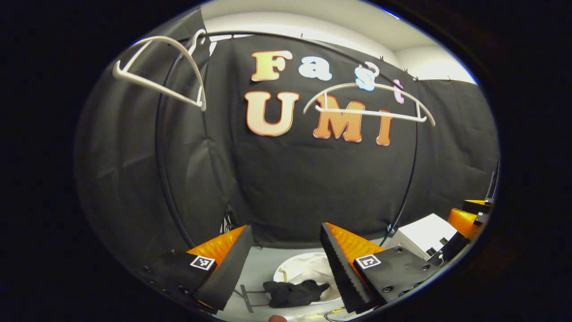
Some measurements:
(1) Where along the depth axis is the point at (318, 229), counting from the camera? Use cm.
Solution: The camera sees the point at (318, 229) at a depth of 105 cm.
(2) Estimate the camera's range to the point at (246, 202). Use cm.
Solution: Seen from the camera, the point at (246, 202) lies at a depth of 101 cm.
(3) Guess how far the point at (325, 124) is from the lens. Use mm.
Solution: The point at (325, 124) appears at a camera distance of 860 mm.
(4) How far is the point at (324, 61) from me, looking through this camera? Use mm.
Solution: The range from the camera to the point at (324, 61) is 726 mm.
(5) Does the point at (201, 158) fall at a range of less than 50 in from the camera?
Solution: Yep.
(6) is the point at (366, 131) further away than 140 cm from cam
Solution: Nope.
